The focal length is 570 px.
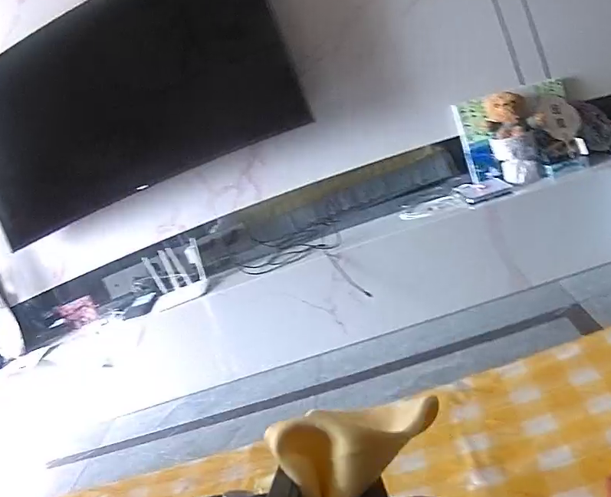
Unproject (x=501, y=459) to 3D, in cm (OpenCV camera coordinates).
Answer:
(16.4, 17.2, 43.5)

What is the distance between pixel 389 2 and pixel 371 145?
18.99 inches

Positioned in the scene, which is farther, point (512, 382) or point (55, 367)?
point (55, 367)

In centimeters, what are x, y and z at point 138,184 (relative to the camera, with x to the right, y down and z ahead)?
(-54.6, -22.0, 183.2)

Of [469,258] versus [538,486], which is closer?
[538,486]

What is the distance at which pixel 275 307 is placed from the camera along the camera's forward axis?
1746mm

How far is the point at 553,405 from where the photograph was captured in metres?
0.48

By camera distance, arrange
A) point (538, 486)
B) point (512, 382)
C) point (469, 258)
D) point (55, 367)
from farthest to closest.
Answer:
point (55, 367) → point (469, 258) → point (512, 382) → point (538, 486)

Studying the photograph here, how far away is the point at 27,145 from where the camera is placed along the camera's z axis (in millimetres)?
1822

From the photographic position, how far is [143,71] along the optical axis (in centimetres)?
173.4

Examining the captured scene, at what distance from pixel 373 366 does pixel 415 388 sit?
0.680 feet

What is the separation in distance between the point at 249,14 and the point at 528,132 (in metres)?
0.93

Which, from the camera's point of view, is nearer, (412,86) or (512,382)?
(512,382)

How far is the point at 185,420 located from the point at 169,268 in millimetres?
547

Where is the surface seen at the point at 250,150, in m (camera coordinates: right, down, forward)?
(-0.183, -0.326, 1.888)

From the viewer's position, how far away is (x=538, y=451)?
42.6 cm

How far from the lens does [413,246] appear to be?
1.67 metres

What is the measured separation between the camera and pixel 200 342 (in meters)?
1.79

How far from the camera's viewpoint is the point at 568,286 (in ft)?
5.20

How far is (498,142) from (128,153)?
1.18 m

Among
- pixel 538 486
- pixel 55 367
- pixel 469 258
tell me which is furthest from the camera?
pixel 55 367

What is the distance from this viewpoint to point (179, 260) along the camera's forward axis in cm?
196.2

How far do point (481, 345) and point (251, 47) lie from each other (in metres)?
1.10
